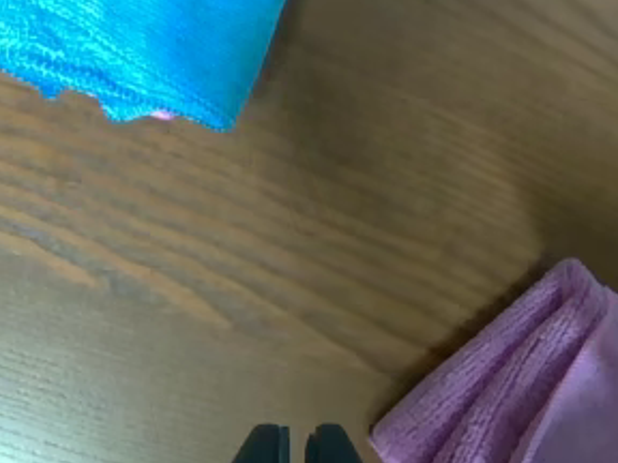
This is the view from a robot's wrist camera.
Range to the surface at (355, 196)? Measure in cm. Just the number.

35.2

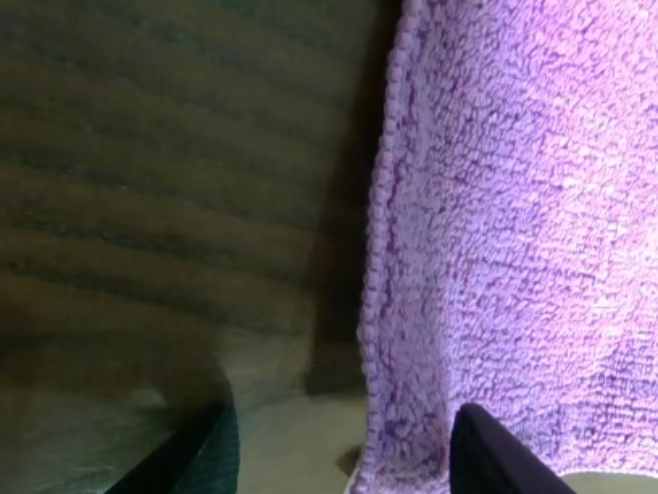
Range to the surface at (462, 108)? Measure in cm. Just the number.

9.6

